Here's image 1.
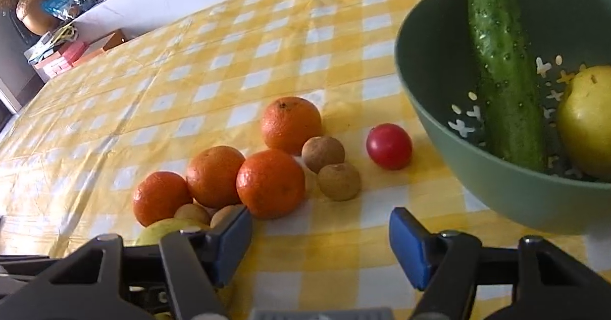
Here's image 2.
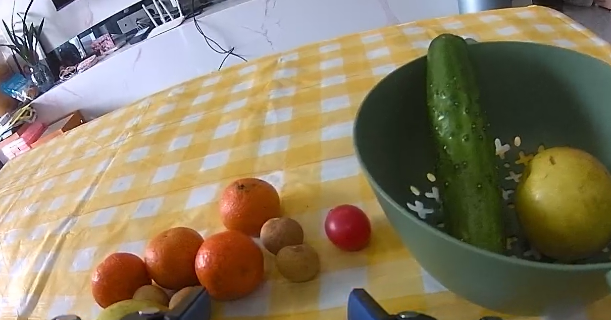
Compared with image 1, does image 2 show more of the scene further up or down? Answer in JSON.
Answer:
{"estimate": "up"}
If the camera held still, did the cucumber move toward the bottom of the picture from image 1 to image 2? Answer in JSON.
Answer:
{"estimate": "yes"}
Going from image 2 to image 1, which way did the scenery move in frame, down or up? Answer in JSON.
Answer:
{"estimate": "up"}
